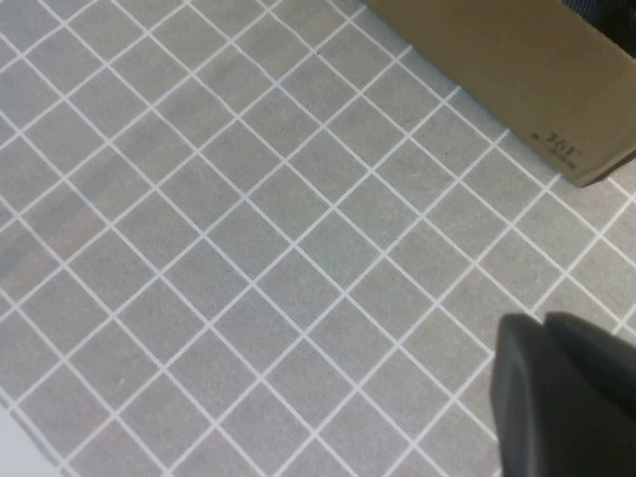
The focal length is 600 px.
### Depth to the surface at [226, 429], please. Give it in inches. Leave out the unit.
14.6

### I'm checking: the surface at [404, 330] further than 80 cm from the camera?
No

